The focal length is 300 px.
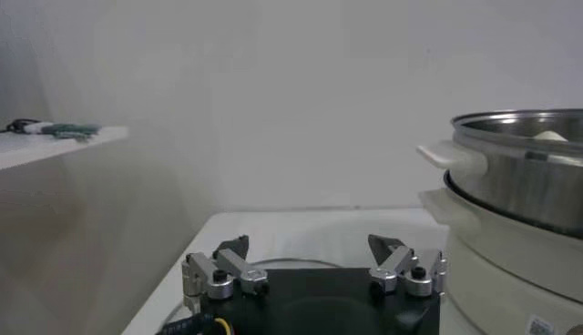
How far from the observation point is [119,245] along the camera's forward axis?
0.748 m

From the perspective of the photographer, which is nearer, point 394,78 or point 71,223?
point 394,78

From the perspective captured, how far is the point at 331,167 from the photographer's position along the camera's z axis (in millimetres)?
653

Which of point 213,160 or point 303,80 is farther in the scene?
point 213,160

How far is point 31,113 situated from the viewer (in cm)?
66.9

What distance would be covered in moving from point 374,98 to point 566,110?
294 millimetres

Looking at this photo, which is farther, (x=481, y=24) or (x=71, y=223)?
(x=71, y=223)

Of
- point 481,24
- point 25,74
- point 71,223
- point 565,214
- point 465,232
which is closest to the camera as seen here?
point 565,214

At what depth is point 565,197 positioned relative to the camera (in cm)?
22.7

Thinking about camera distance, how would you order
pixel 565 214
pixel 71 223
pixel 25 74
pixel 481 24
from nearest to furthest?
1. pixel 565 214
2. pixel 481 24
3. pixel 25 74
4. pixel 71 223

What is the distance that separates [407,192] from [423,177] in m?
0.046

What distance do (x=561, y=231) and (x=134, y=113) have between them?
716mm

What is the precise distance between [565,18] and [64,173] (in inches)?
42.48

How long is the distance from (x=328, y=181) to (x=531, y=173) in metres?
0.435

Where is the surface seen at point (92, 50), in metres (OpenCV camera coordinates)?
(-0.415, -0.254, 0.620)

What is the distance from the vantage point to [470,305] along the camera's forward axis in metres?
0.320

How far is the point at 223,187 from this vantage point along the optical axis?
26.98 inches

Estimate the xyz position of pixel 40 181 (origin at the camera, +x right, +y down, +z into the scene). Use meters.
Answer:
(-0.599, 0.022, 0.710)

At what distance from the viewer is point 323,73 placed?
59.9 centimetres

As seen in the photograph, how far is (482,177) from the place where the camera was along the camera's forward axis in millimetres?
287

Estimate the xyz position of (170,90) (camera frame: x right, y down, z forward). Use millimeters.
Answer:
(-255, -173, 631)

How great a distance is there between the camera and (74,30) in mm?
612

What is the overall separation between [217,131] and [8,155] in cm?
35.9
